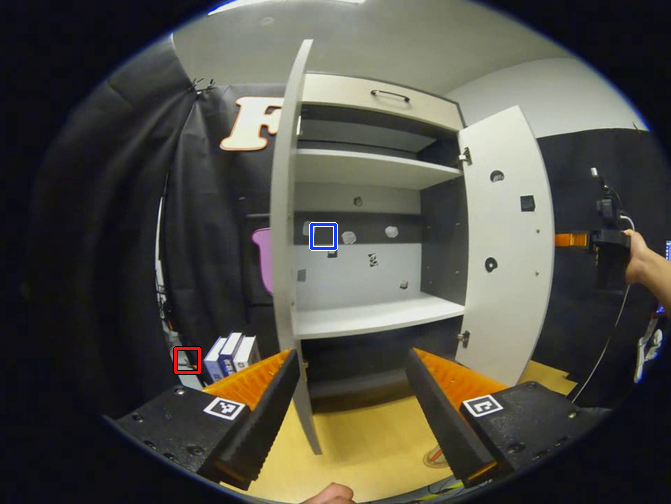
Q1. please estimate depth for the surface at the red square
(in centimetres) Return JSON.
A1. {"estimate_cm": 60.9}

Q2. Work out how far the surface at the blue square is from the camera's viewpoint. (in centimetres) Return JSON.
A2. {"estimate_cm": 71.7}

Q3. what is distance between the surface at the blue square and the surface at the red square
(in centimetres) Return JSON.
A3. {"estimate_cm": 74.1}

